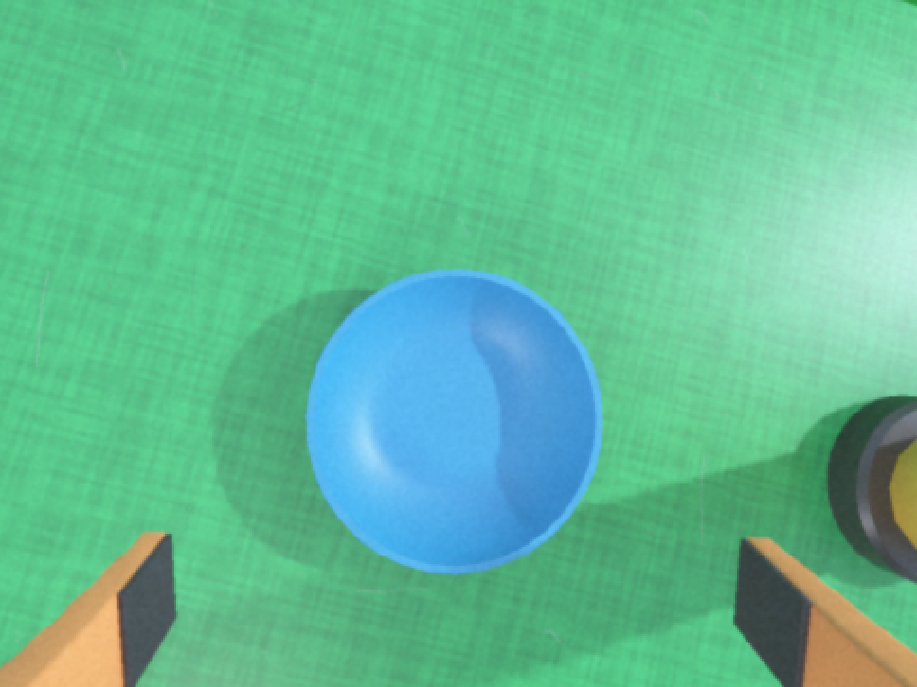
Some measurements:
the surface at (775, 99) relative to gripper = 183 mm right, 124 mm up, 222 mm forward
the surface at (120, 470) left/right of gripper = Left
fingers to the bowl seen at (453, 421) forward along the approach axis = 163 mm
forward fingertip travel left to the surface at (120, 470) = 145 mm
